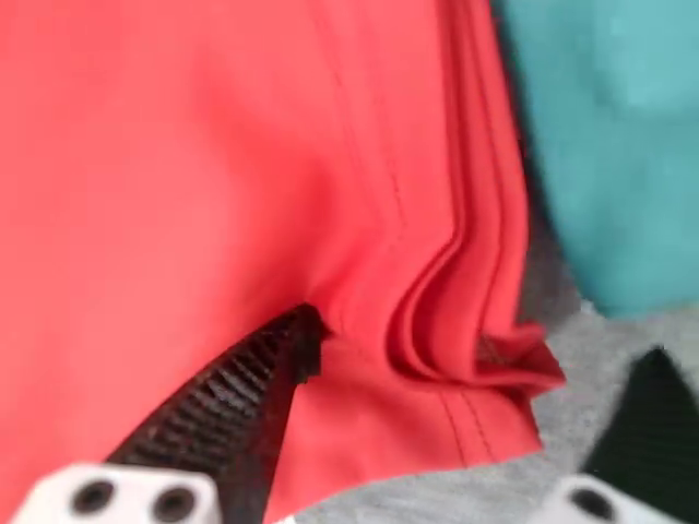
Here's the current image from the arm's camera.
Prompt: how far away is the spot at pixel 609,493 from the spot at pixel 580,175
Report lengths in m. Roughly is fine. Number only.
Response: 0.05

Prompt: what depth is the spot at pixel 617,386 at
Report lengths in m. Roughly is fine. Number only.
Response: 0.13

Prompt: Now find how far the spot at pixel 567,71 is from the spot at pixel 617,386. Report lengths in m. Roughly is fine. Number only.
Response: 0.09

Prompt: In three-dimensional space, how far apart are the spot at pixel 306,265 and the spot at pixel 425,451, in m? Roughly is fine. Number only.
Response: 0.06

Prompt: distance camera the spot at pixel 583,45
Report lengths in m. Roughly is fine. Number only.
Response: 0.08

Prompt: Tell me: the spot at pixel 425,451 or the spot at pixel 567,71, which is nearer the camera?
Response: spot at pixel 567,71

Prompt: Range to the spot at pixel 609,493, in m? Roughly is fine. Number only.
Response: 0.07

